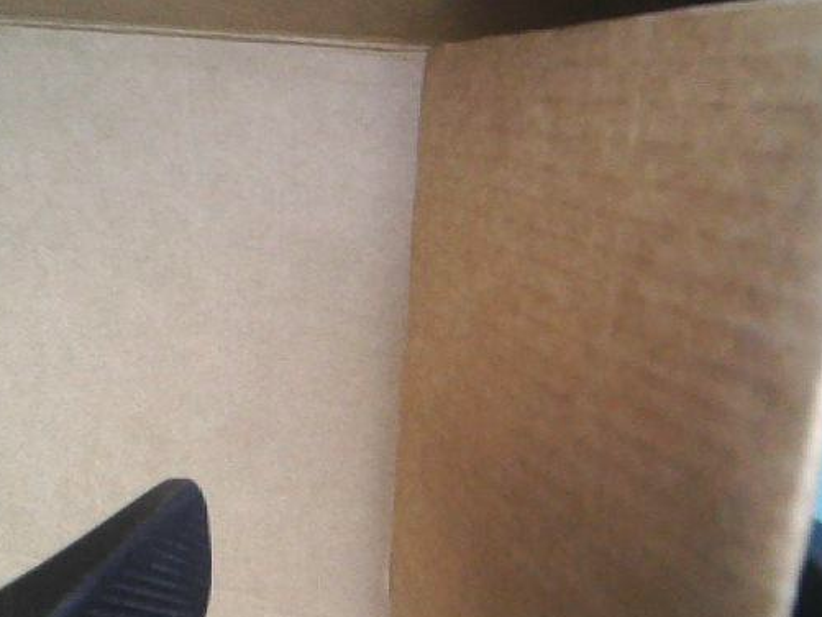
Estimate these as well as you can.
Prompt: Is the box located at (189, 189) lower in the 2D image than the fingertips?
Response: No.

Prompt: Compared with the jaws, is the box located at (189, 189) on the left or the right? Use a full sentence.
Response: To reach the box located at (189, 189), the hand has to go left.

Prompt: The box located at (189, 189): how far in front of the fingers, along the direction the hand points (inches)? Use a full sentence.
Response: The gripper's remaining advance to be level with the box located at (189, 189) is 4.0 inches.

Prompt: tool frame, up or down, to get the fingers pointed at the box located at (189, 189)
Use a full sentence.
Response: In the end effector's frame, the vertical direction toward the box located at (189, 189) is up.

